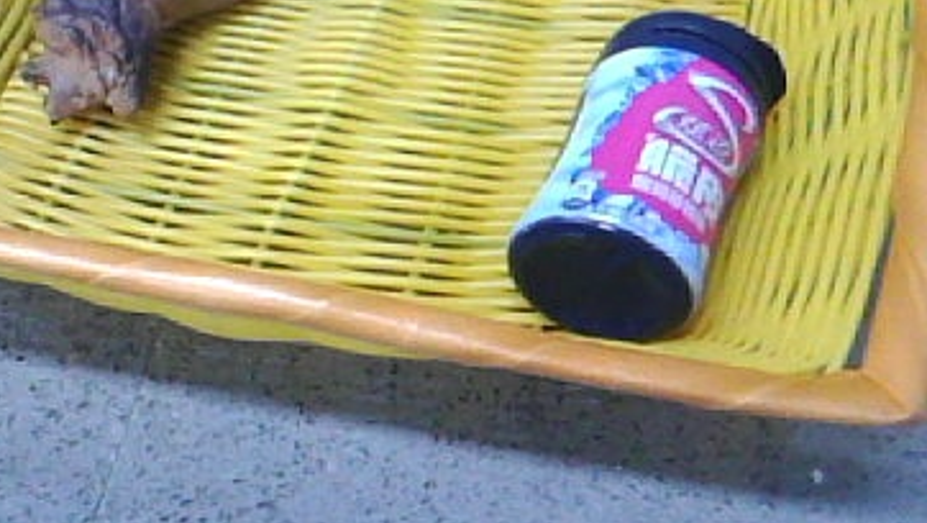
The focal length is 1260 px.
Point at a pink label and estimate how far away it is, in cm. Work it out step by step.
Position in the image: (682, 142)
Endpoints: (628, 107), (741, 173)
Size in pixels = √((741 - 628)² + (173 - 107)²) = 131 px
Real size ≈ 3.4 cm
Depth = focal length × real size / size in pixels = 1260 × 3.4 / 131 = 32.7 cm
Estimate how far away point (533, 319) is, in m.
0.337
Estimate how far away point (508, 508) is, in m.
0.316
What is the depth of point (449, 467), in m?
0.322
